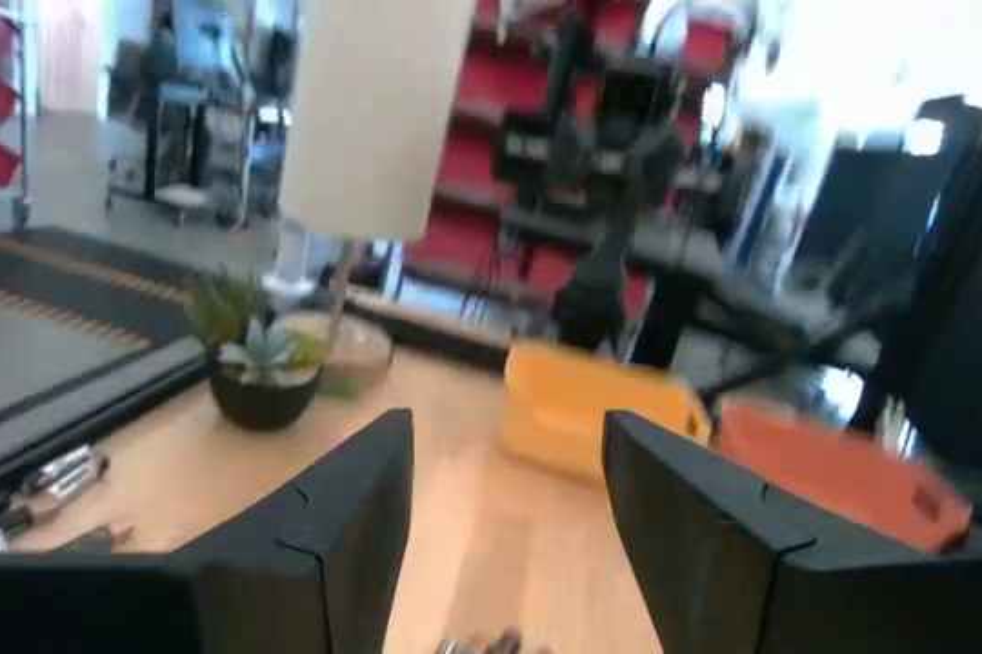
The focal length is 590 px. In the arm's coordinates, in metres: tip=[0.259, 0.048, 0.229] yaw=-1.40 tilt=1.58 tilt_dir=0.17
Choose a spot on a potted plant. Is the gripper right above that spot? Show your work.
Potted plant: at (257, 356)
Going straight down, the gripper lands: below the picture
Offset right in the picture ≈ -0.153 m
Offset up in the picture ≈ 0.351 m
Picture right, in the arm's axes = (cos(yaw), sin(yaw)) = (cos(-1.40), sin(-1.40)) = (0.170, -0.985)
Picture up, in the arm's axes = (-sin(yaw), cos(yaw)) = (0.985, 0.170)
Move = offset right * picture right + offset up * picture up = -0.153 * (0.170, -0.985) + 0.351 * (0.985, 0.170) = (0.320, 0.210) m
Goal = tip + move = (0.259, 0.048) + (0.320, 0.210) = (0.579, 0.258) m
Length of the move = sqrt(0.320^2 + 0.210^2) = 0.383 m
Lined up (within 0.02 m)? 0.383 >= 0.02, so no
